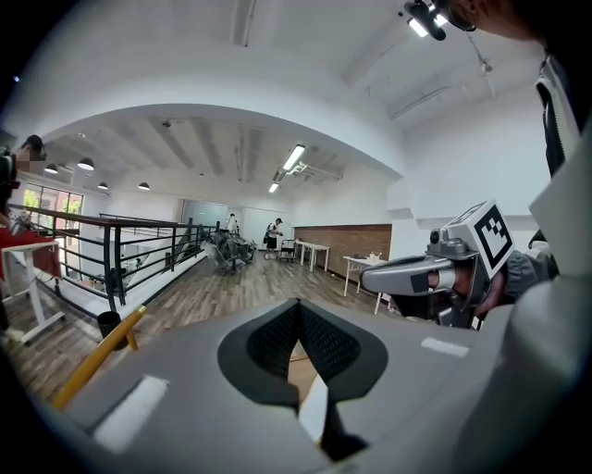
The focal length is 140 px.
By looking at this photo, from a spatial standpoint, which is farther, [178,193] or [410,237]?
[178,193]

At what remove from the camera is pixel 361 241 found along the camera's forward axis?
9.942 ft

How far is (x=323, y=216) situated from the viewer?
4.518 meters

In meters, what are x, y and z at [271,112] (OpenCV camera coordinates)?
(-0.250, -1.143, 1.076)

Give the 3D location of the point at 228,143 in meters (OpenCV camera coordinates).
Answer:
(-2.018, -2.618, 3.438)

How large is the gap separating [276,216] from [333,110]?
15.689 feet

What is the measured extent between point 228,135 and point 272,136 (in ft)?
4.181

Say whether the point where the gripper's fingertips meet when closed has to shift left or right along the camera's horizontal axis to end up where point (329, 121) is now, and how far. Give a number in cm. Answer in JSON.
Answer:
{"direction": "right", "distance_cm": 35.1}

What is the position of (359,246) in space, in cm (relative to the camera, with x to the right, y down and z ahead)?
(142.7, 33.9, 306.1)

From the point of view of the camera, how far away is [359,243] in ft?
10.066

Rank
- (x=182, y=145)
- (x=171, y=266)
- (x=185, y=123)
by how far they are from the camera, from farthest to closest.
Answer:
(x=182, y=145) > (x=185, y=123) > (x=171, y=266)

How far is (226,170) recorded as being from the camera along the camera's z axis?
16.635 ft

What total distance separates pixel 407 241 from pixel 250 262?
413.7cm

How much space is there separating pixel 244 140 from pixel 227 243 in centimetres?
303.7

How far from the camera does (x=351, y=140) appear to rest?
1405 millimetres

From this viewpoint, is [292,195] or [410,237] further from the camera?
[292,195]

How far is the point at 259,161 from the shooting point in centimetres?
438.4

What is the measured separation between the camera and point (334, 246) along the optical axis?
12.961 ft

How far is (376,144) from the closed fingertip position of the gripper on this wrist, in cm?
219.2

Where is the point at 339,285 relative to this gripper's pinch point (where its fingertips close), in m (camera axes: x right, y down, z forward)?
(0.922, 1.155, 2.847)

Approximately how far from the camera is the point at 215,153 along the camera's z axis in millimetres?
3989

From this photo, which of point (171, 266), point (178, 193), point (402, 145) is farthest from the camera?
point (178, 193)

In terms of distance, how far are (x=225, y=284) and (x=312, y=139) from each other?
2.687 metres

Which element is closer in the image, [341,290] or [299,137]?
[299,137]

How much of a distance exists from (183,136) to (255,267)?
14.676 feet

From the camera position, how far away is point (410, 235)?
1.834 metres

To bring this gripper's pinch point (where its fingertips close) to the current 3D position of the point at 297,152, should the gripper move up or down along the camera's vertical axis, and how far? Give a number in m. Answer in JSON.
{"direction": "up", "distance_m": 1.794}
